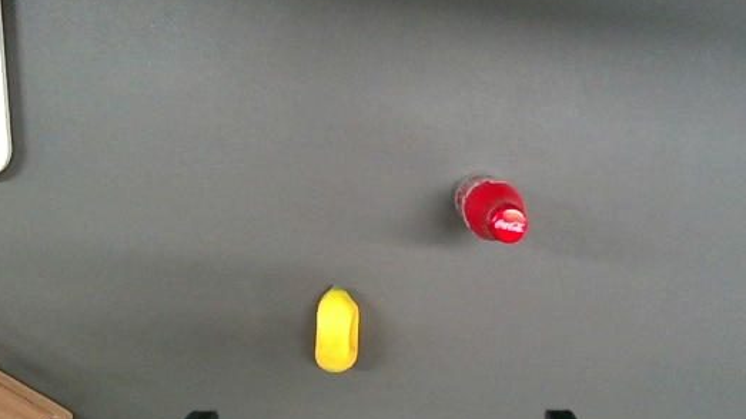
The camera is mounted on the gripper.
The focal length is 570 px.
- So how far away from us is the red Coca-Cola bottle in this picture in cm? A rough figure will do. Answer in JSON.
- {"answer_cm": 47}
